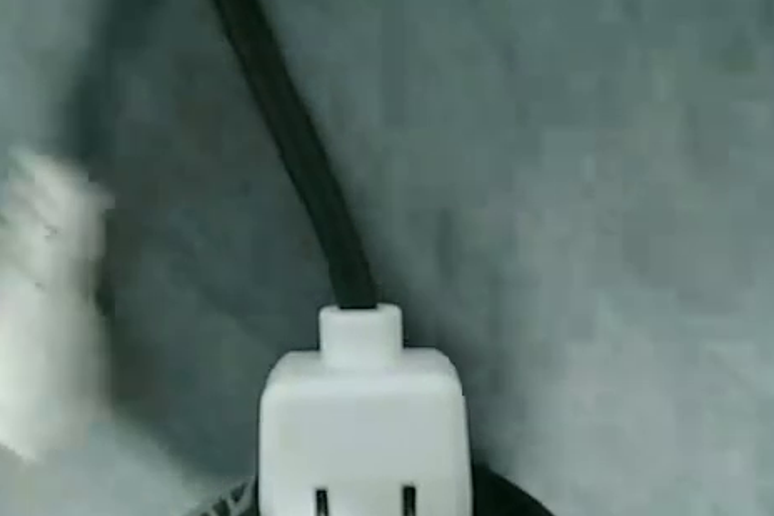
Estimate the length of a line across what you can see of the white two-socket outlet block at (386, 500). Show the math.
Physical size ≈ 3.1 cm
Edges: (261, 500), (471, 500)
Size in pixels = 471 - 261 = 210 px
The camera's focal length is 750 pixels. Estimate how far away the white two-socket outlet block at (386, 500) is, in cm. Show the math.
Distance = focal length * physical size / size in pixels = 750 * 3.1 / 210 = 11.1 cm
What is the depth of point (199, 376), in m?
0.135
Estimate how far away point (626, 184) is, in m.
0.119
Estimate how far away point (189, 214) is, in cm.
12.4
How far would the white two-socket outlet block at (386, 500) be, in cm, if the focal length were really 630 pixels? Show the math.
Distance = focal length * physical size / size in pixels = 630 * 3.1 / 210 = 9.3 cm
